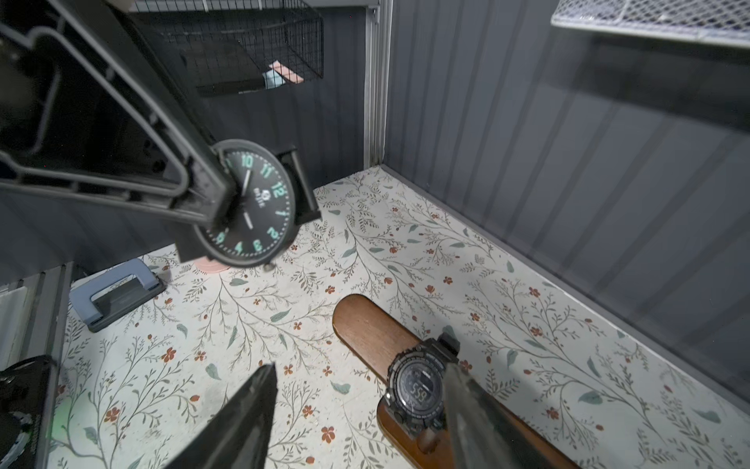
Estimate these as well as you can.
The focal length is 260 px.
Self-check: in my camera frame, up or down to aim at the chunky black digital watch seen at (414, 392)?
Down
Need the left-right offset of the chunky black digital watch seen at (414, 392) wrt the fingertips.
Right 3.8 cm
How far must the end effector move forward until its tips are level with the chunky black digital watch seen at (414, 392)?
About 6.7 cm
